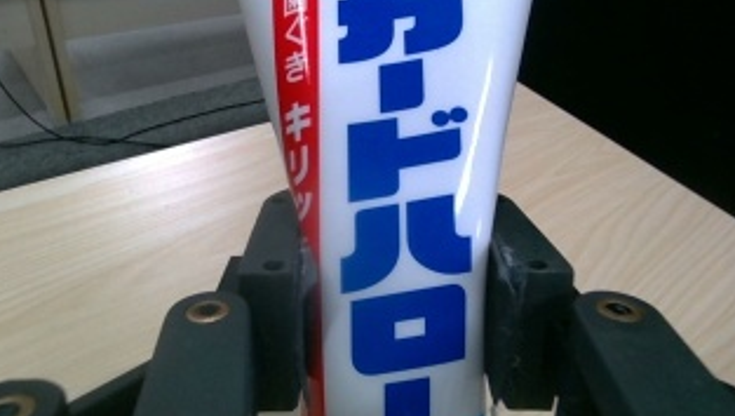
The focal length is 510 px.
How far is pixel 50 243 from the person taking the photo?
11.81 inches

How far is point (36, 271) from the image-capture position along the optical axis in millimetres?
284

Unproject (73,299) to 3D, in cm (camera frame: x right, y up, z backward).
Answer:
(-16.5, -5.1, -27.6)

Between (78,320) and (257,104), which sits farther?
(257,104)

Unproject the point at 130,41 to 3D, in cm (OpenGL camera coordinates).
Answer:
(-74.8, 52.5, -154.5)

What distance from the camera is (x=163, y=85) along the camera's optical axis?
5.483 ft

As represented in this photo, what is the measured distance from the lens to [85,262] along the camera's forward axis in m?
0.295

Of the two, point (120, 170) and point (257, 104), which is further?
point (257, 104)

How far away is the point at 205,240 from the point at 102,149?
4.128 feet

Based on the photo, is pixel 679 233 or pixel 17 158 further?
pixel 17 158

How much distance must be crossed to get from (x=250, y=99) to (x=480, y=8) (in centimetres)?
176.1

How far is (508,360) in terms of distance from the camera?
3.22 inches

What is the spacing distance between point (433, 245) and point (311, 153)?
2.5 centimetres

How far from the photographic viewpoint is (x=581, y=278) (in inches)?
14.55

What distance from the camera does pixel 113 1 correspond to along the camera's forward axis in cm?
129.3

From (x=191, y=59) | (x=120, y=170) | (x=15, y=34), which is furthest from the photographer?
(x=191, y=59)

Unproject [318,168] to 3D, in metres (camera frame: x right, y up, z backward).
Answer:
(-0.008, 0.006, -0.082)

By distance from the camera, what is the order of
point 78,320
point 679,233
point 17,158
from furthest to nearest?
point 17,158, point 679,233, point 78,320

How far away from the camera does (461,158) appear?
0.271 ft

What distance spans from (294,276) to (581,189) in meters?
0.425

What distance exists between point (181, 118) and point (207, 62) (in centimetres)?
28.6

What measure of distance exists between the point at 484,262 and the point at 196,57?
5.990 ft

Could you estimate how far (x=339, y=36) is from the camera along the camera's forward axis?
0.256 ft
